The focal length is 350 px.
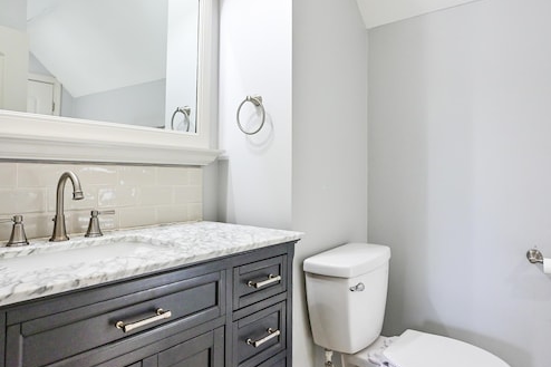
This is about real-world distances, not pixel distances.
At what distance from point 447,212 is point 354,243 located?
1.64ft

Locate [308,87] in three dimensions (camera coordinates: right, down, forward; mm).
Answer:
(150, -435, 1550)

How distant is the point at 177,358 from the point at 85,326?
259 mm

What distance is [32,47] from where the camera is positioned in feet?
3.80

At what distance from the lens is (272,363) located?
120 cm

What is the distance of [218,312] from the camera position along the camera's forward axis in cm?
100

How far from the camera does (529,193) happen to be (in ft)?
5.07

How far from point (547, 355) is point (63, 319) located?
72.5 inches

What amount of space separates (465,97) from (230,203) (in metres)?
1.28

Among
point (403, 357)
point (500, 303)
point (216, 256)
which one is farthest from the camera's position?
point (500, 303)

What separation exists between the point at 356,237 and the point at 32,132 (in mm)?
1548

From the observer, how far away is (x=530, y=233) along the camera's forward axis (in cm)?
155

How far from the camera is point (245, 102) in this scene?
61.1 inches

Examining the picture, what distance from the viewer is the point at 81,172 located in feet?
4.13

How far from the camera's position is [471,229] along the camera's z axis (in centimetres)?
170

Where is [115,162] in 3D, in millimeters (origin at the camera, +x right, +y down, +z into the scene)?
(-605, -83, 1339)

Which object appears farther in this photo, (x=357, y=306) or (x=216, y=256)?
(x=357, y=306)

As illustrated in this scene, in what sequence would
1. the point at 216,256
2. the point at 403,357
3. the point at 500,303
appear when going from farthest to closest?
the point at 500,303 > the point at 403,357 > the point at 216,256

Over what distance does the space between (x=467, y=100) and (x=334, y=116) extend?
67 centimetres

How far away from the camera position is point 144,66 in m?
1.46

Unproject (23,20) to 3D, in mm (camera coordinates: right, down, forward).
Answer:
(-826, -538, 1144)

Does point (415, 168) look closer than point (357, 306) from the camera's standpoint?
No

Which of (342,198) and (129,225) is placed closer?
(129,225)
